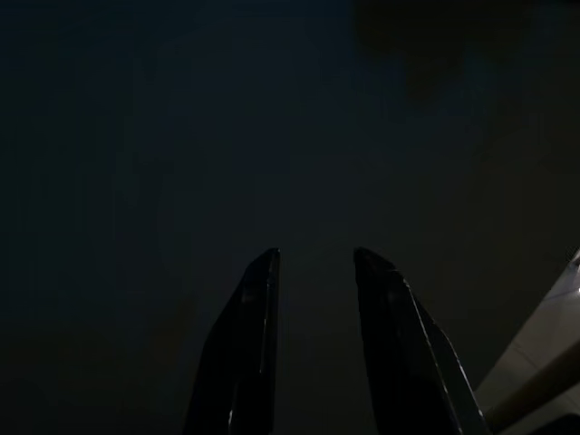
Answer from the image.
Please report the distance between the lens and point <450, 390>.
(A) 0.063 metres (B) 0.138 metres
A
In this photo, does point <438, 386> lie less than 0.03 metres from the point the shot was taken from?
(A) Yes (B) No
B
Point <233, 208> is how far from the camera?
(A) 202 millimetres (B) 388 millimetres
A
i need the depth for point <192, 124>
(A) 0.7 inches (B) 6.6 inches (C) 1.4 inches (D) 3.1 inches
B
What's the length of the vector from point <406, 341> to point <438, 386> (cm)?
1.0 centimetres
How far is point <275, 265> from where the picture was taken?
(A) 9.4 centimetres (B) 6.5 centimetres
A
